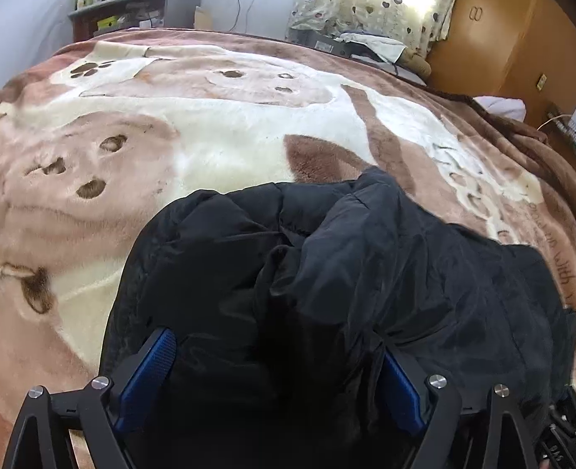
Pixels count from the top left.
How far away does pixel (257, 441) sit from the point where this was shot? 3.5 in.
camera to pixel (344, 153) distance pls 12.1 in.
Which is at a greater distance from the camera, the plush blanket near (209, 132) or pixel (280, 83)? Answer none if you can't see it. Pixel (280, 83).
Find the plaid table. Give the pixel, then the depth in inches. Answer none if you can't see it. none
